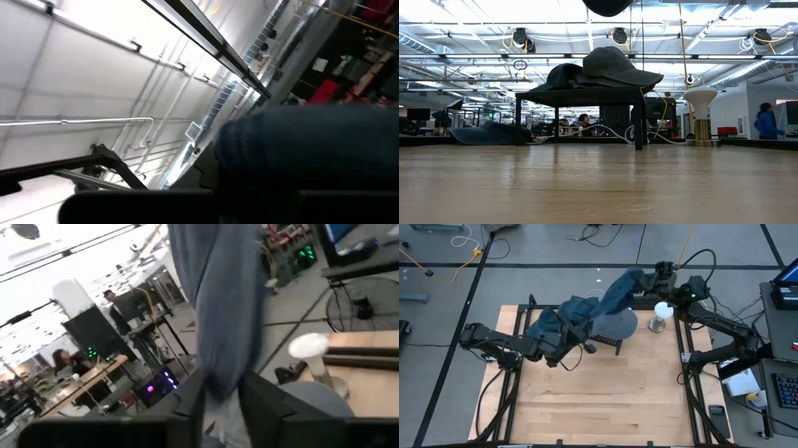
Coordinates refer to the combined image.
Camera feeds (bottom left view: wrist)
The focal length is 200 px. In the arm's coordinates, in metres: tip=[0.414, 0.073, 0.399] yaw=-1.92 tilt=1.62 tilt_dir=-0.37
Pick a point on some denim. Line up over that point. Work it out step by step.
Denim: pixel (217, 370)
Spot straight below the gripper: (219, 373)
Error right in the image ≈ 0.001 m
Error up in the image ≈ -0.008 m
Image right, in the arm's axes = (cos(yaw), sin(yaw)) = (cos(-1.92), sin(-1.92)) = (-0.342, -0.940)
Image up, in the arm's axes = (-sin(yaw), cos(yaw)) = (0.940, -0.342)
Move = error right · image right + error up · image up = 0.001 · (-0.342, -0.940) + (-0.008) · (0.940, -0.342) = (-0.008, 0.002) m
New position = tip + move = (0.414, 0.073) + (-0.008, 0.002) = (0.406, 0.075) m
Distance to move = √((-0.008)² + 0.002²) = 0.008 m
Lined up to begin with (within 0.02 m)? 0.008 < 0.02, so yes
